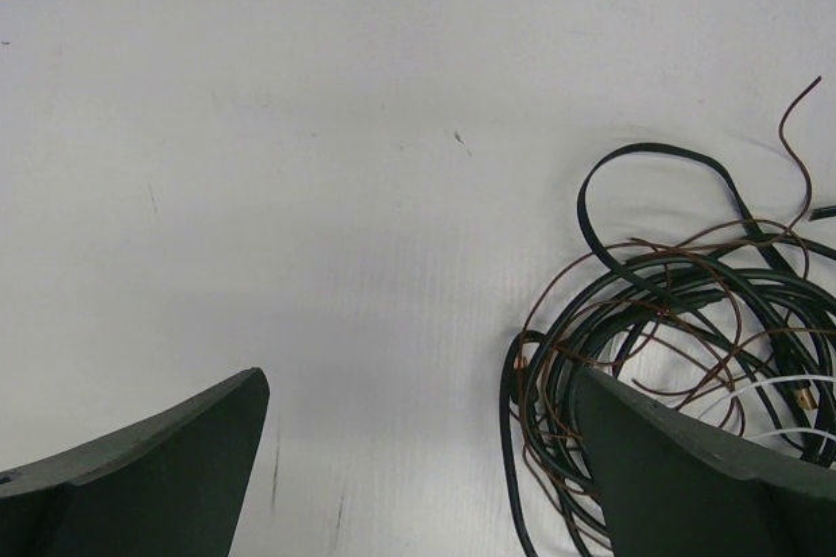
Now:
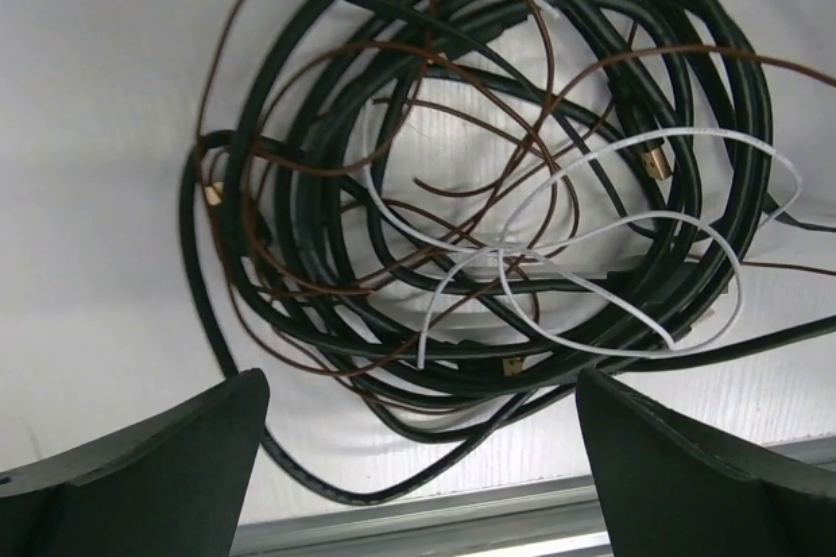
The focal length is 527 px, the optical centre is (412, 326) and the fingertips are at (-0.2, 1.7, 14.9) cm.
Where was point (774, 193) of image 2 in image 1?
out of view
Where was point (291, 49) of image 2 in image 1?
[589, 297]
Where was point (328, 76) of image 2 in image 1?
[598, 312]
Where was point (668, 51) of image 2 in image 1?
[813, 331]
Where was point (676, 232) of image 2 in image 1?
[820, 450]
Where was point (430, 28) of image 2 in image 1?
[666, 297]
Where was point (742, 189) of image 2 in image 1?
out of view
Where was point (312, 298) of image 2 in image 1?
[556, 438]
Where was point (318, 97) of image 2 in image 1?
[591, 322]
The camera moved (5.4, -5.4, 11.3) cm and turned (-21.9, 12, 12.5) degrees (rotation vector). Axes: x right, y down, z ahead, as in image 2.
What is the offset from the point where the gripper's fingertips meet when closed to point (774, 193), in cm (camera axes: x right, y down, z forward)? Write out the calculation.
In image 1: out of view, so can't triangulate
Depth ~ 20.1 cm
Right of the camera ~ 14.3 cm
Down from the camera ~ -5.2 cm
From the fingertips = (right, down, depth) - fingertips = (14.3, -5.2, 20.1) - (-0.2, 1.7, 14.9) = (14.5, -6.9, 5.2) cm
Would closing now pinch that exact spot? no
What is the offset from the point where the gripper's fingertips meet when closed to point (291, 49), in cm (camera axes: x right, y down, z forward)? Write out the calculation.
In image 1: (589, 297)
Lens distortion: small
Without the rotation = (589, 297) rotated by (21.9, -12, -12.5) degrees = (451, 58)
Disparity in x = 451 - 291 = 160 px
Pixels from centre = 451 - 412 = 39 px
Depth = (focal length * move right - pixels from centre * move ahead) / disparity = (527 * 5.4 - 39 * 11.3) / 160 = (2845.8 - 440.7) / 160 = 2405.1 / 160 = 15.0 cm
Right of the camera = (x - centre x) * depth / focal length = (291 - 412) * 15.0 / 527 = -3.4 cm
Down from the camera = (y - centre y) * depth / focal length = (49 - 326) * 15.0 / 527 = -7.9 cm
From the fingertips = (right, down, depth) - fingertips = (-3.4, -7.9, 15.0) - (-0.2, 1.7, 14.9) = (-3.2, -9.6, 0.1) cm
Would closing now pinch that exact spot? no
